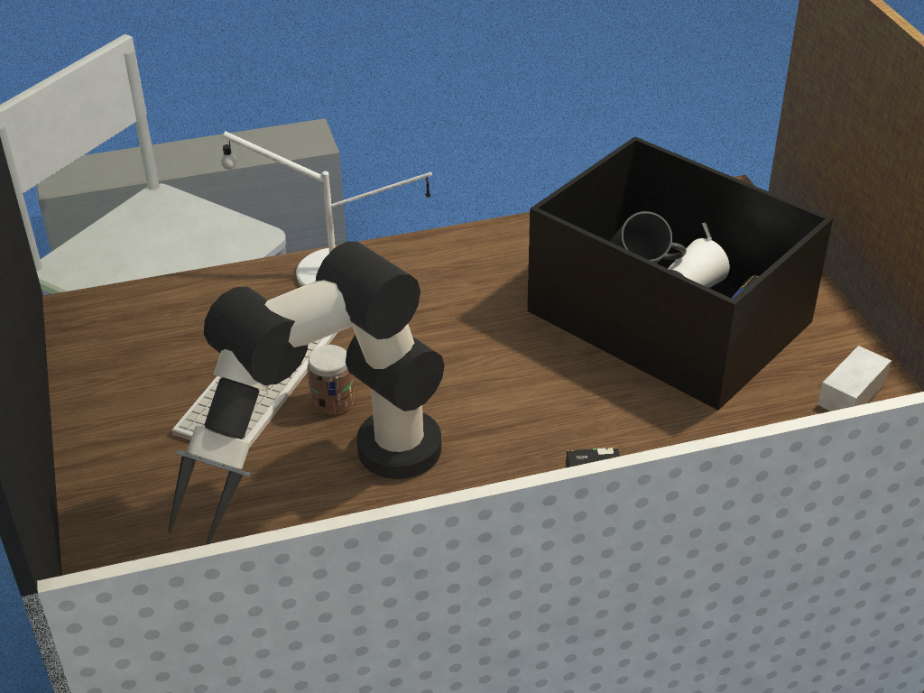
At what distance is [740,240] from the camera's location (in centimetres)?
235.6

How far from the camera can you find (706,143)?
4.198m

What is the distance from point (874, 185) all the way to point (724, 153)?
182.2 cm

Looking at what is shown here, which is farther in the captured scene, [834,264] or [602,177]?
[834,264]

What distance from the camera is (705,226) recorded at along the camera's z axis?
7.616ft

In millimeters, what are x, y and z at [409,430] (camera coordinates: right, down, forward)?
(-81, 129, 2044)

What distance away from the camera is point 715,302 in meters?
2.064

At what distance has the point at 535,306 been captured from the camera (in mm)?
2362

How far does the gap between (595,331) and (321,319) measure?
613 millimetres

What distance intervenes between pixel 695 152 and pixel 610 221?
1.797 metres

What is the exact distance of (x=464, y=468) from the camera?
6.844 feet

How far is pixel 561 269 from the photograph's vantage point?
7.432 feet

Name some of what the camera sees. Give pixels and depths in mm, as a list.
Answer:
- bulb (227, 158): 2320 mm
- mug (648, 237): 2326 mm

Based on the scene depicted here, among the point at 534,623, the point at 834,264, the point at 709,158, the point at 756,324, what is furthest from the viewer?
the point at 709,158

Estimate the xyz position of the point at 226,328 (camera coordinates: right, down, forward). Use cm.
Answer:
(-32.3, -2.4, 184.4)

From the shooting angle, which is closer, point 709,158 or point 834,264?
point 834,264

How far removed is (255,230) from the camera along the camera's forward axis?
10.071 ft

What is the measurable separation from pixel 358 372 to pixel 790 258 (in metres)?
0.714
